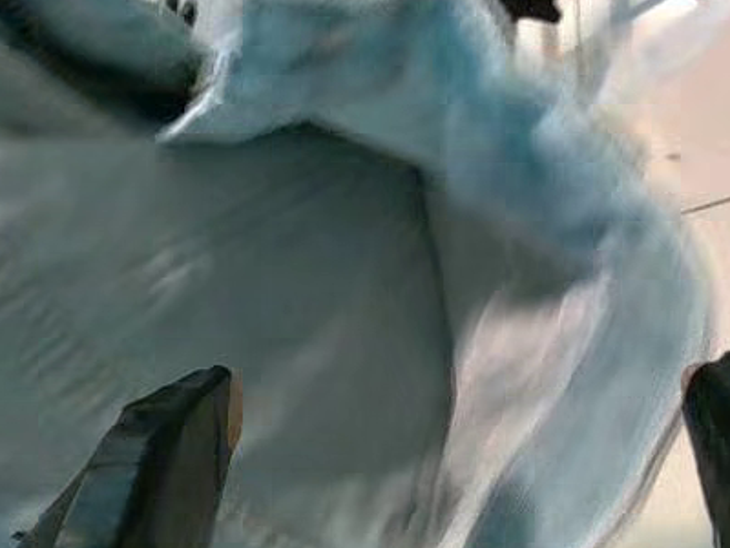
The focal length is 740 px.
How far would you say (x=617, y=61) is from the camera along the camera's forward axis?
912mm

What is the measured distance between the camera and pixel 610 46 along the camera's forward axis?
927 millimetres

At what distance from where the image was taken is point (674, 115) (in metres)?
0.833

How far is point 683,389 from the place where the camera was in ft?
0.369

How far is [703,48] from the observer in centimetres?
82.1

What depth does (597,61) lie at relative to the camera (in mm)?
939

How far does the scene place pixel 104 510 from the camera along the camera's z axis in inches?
2.85

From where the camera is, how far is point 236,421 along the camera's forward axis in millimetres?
112

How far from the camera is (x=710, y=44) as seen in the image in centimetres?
81.4
